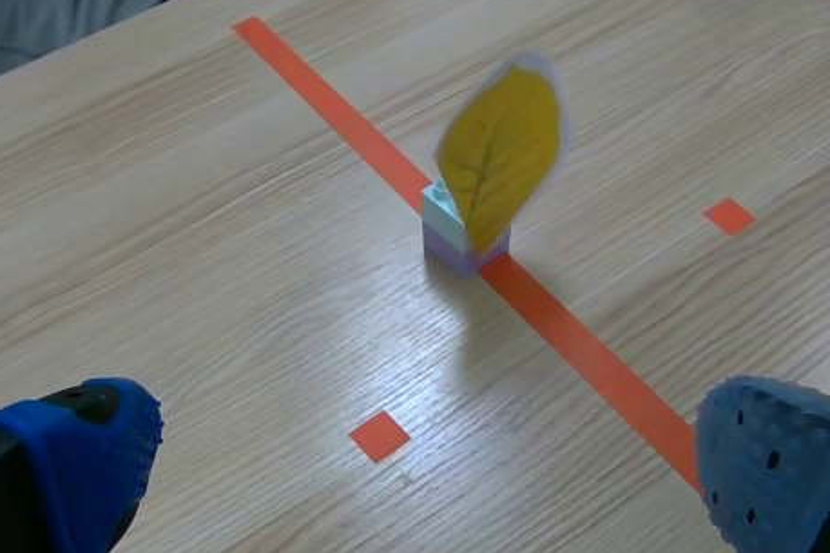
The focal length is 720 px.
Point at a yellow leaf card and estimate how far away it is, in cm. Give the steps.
Pixel: (501, 147)
Endpoints: (455, 204), (553, 80)
Size in the image = sqrt((553 - 455)^2 + (204 - 80)^2) = 158 px
Physical size ≈ 6.3 cm
Distance from the camera = focal length * physical size / size in the image = 720 * 6.3 / 158 = 28.7 cm
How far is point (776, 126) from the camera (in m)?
0.398
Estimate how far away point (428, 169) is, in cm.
40.6
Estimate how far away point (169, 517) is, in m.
0.310
